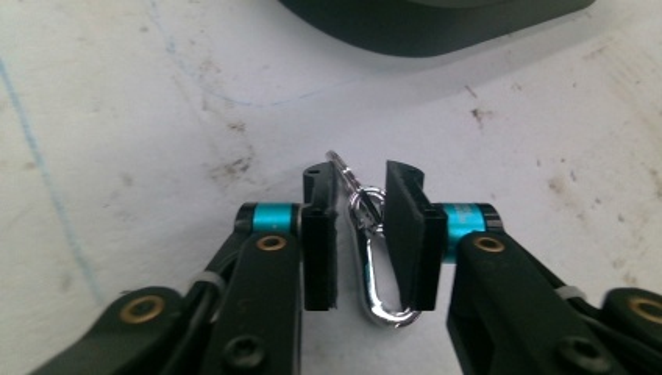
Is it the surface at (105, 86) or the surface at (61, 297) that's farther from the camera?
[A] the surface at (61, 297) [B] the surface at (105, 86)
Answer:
[B] the surface at (105, 86)
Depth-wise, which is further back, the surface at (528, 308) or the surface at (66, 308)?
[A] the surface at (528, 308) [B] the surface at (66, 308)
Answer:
[B] the surface at (66, 308)
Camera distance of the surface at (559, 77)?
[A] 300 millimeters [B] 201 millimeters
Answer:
[B] 201 millimeters
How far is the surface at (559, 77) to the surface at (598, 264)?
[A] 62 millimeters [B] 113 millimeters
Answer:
[B] 113 millimeters
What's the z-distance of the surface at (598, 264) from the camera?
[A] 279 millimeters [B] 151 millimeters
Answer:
[B] 151 millimeters
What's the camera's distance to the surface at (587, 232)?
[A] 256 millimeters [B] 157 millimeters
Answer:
[B] 157 millimeters
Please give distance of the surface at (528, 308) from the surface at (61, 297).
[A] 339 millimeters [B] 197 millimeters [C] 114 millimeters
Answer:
[C] 114 millimeters
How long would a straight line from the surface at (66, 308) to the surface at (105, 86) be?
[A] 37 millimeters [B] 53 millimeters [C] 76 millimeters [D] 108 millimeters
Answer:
[C] 76 millimeters
